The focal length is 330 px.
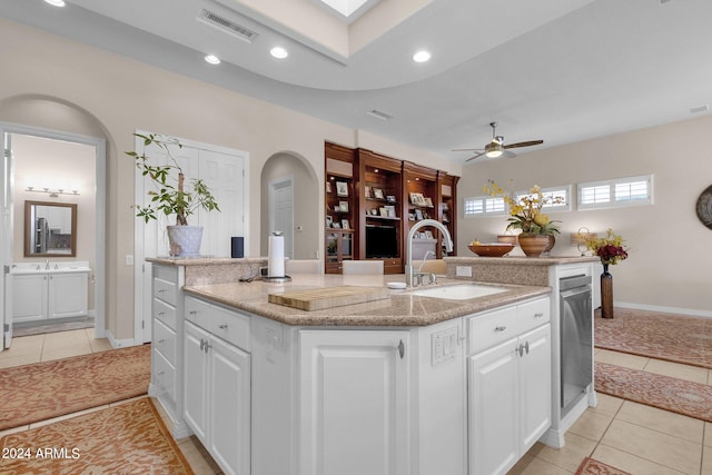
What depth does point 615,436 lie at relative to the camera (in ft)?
6.56

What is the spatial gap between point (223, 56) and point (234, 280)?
229 centimetres

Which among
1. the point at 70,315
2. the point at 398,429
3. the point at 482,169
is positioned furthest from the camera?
the point at 482,169

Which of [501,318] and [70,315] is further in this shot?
[70,315]

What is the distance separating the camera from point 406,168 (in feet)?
22.4

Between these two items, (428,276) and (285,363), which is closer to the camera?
(285,363)

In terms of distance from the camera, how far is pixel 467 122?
17.8ft

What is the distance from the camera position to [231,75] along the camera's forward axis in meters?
3.91

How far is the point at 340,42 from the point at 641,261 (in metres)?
6.23

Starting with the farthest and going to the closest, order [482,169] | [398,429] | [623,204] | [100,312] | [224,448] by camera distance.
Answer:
[482,169] → [623,204] → [100,312] → [224,448] → [398,429]

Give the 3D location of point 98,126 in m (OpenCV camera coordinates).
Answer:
(-2.78, -1.20, 3.53)

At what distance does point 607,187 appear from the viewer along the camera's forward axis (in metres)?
6.15

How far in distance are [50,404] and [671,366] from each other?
204 inches

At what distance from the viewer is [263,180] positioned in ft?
21.6

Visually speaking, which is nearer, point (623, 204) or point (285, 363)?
point (285, 363)

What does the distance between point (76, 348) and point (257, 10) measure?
153 inches

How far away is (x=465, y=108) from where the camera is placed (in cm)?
484

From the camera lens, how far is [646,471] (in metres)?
1.69

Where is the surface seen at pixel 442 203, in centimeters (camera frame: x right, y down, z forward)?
(216, -86, 819)

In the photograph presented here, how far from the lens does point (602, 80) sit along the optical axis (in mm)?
3986

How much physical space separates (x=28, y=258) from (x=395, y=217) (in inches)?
235

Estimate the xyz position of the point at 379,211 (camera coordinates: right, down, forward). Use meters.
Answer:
(0.48, -0.51, 6.54)

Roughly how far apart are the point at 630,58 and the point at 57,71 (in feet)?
19.1
